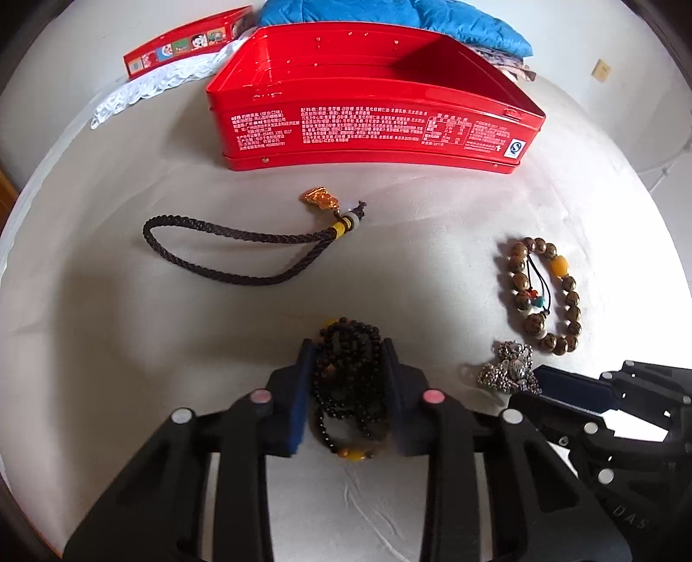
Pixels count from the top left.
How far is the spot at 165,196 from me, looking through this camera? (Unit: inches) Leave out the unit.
6.2
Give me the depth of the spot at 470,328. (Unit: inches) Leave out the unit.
5.2
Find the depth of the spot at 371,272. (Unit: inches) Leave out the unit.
5.6
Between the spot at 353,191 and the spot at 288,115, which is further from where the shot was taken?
spot at 353,191
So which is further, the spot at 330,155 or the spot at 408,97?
spot at 330,155
